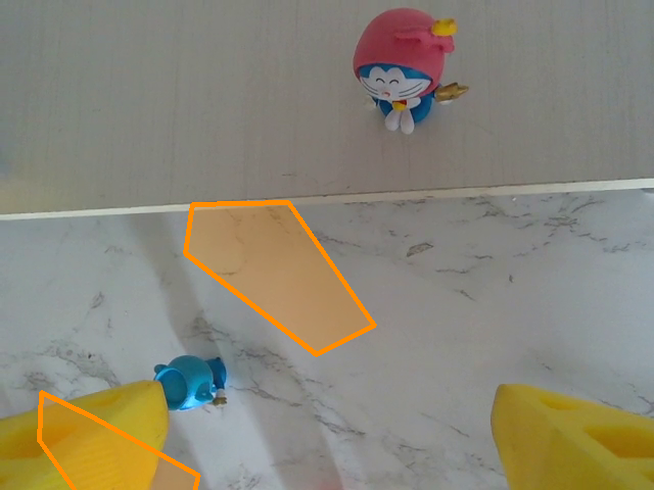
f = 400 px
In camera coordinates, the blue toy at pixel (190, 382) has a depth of 20.8 cm.
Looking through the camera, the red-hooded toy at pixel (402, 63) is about 12.2 cm away.
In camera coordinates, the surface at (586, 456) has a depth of 6.1 cm.
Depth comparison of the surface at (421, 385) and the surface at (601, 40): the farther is the surface at (421, 385).
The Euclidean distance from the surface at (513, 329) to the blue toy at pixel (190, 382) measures 16.7 cm.
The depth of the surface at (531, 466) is 7.7 cm.
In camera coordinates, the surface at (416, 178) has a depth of 15.8 cm.
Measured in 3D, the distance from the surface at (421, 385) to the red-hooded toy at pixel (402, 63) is 16.0 cm.
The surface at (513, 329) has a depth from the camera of 20.1 cm.
